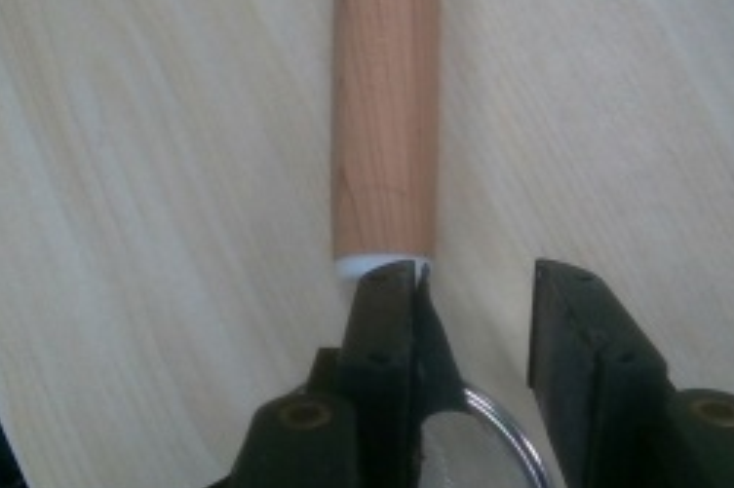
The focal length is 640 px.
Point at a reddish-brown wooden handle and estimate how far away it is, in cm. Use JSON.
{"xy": [384, 97], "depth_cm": 14.0}
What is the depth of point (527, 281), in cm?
14.5
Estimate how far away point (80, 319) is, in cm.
16.1
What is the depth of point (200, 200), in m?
0.155
